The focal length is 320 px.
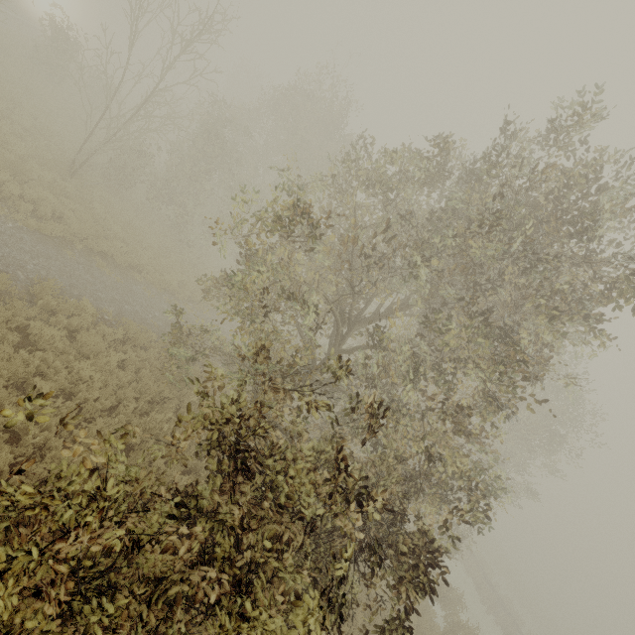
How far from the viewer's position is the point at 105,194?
50.2 feet

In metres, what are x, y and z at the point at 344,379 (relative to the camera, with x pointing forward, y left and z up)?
(4.55, -0.39, -0.89)

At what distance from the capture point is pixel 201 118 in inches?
676

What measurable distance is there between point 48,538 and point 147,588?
1366 mm

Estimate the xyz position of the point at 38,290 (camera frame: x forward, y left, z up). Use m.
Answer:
(8.75, 7.70, 0.75)

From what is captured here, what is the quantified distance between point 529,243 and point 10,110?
1999 cm

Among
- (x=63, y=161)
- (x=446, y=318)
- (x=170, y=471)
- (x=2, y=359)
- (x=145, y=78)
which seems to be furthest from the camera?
(x=145, y=78)

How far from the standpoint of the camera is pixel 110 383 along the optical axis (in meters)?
8.77

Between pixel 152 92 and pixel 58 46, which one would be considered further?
pixel 58 46

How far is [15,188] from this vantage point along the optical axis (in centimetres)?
1068

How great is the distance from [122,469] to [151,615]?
4.22 feet

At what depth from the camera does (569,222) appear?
5.15m

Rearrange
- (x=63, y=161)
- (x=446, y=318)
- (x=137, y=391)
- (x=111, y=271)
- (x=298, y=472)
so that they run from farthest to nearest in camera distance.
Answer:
(x=63, y=161), (x=111, y=271), (x=137, y=391), (x=446, y=318), (x=298, y=472)

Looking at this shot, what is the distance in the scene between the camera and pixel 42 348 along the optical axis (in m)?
7.91

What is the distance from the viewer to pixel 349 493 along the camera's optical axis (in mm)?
3783

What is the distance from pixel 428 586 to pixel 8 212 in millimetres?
14492

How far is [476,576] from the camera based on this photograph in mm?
32062

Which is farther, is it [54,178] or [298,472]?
[54,178]

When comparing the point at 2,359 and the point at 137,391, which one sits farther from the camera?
the point at 137,391

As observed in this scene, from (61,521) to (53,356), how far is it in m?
7.74

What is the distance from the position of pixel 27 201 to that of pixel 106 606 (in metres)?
13.5
